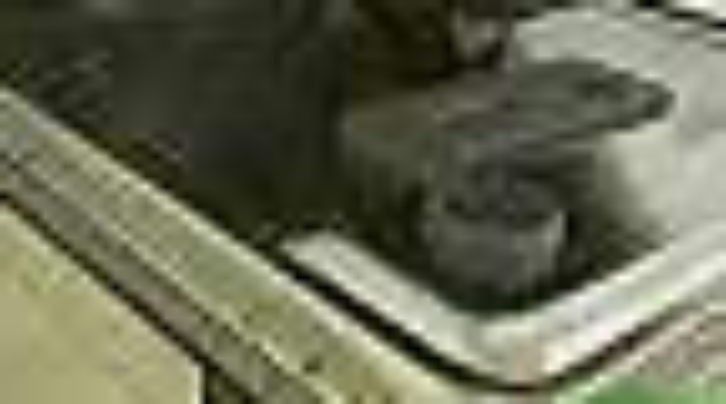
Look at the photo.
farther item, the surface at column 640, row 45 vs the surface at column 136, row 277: The surface at column 640, row 45.
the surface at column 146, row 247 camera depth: 386 mm.
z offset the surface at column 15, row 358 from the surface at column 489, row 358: 536 mm.
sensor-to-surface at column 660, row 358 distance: 310 mm.
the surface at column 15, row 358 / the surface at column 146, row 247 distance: 500 mm.
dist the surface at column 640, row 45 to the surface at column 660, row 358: 401 mm.
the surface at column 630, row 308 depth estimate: 310 mm.
